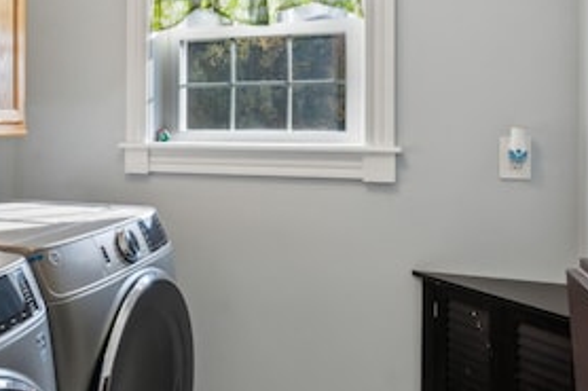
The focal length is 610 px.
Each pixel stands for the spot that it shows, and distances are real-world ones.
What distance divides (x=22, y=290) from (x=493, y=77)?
158 centimetres

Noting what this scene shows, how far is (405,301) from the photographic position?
2190 millimetres

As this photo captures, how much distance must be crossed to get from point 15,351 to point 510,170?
5.18 feet

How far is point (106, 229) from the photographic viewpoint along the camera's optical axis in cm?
149

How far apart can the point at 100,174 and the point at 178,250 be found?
435mm

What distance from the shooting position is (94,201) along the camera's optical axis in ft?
7.69

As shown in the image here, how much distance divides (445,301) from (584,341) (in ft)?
2.57

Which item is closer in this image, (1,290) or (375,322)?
(1,290)

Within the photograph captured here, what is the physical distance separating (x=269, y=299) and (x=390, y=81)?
34.0 inches

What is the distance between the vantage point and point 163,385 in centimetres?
169

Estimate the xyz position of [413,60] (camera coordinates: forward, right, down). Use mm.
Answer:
(2115, 371, -452)

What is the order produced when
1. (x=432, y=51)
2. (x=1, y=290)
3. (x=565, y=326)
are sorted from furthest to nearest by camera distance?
(x=432, y=51)
(x=565, y=326)
(x=1, y=290)

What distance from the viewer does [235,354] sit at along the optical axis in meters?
2.32

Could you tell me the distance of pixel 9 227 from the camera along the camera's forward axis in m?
1.49

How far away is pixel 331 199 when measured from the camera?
2.20 metres

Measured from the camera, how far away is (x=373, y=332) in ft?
7.29

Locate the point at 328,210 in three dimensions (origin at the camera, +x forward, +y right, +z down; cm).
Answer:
(220, 10, 4)

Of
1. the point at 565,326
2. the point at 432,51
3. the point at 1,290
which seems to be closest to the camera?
the point at 1,290

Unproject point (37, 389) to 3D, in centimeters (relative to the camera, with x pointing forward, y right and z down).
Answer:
(107, -47, 35)

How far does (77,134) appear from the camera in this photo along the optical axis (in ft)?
7.70

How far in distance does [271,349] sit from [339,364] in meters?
0.23

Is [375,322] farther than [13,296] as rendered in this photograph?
Yes

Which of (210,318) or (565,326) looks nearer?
(565,326)
